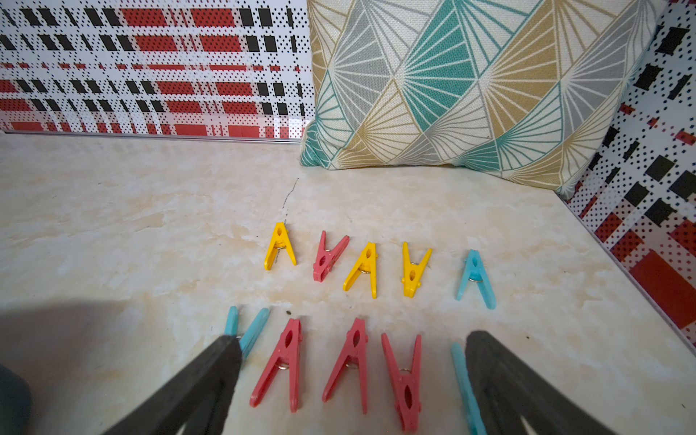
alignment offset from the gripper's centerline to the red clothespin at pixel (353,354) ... 3 millimetres right; 75 millimetres down.
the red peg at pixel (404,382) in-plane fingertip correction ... 36 millimetres right; 79 millimetres down.
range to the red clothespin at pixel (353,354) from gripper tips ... 92 millimetres.
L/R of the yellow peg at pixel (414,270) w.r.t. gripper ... Right.
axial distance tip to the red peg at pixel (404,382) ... 37 millimetres.
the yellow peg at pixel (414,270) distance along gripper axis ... 120 millimetres.
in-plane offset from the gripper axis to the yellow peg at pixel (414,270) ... 60 millimetres right; 58 millimetres down.
